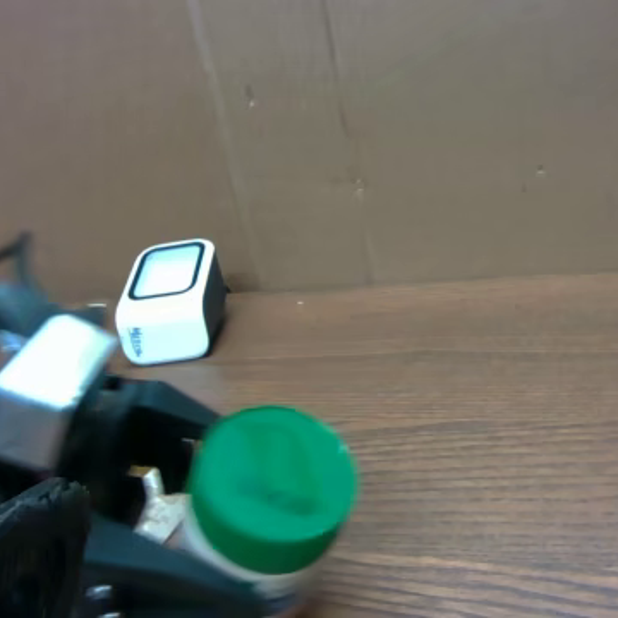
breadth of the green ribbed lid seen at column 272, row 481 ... 6.2 centimeters.
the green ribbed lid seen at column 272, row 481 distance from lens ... 21.9 centimeters.
